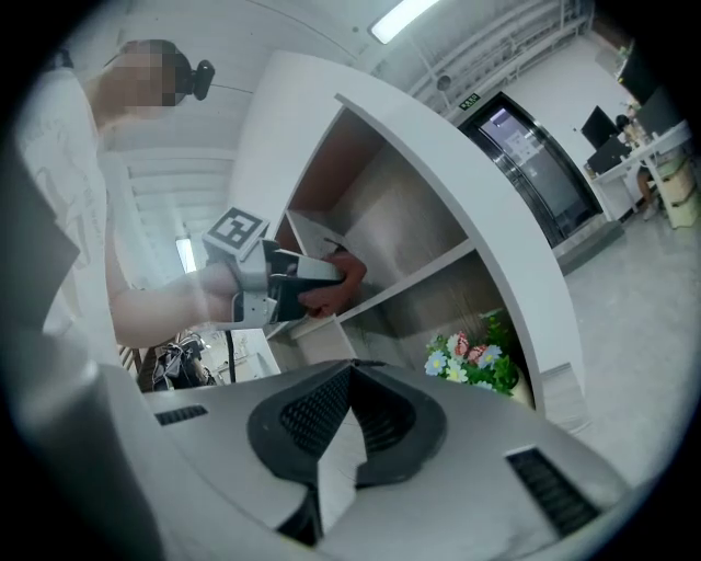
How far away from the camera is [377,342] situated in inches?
13.32

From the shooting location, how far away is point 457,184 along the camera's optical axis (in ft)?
0.749

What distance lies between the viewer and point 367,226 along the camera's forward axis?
1.236ft

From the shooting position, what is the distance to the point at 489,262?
0.131 meters

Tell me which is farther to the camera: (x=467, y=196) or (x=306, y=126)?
(x=306, y=126)

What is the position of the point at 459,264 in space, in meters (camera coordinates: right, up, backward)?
(0.193, 0.023, -0.263)

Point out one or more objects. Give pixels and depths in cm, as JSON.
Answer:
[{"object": "flower pot", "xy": [474, 357], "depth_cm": 17.2}]

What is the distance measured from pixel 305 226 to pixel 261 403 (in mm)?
370

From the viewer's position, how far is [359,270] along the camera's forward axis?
27.3 cm

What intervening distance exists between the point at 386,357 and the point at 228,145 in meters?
2.057

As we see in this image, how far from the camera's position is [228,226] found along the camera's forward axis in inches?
6.69

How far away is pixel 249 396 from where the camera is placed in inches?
2.22

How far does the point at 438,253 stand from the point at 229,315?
0.339 m

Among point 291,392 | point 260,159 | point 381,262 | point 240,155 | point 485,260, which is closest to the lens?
point 291,392

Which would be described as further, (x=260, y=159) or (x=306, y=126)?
(x=260, y=159)

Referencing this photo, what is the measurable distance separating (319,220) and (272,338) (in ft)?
2.133

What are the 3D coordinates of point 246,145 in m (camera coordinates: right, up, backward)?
(-0.796, 1.014, -0.938)

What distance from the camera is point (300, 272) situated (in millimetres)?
209
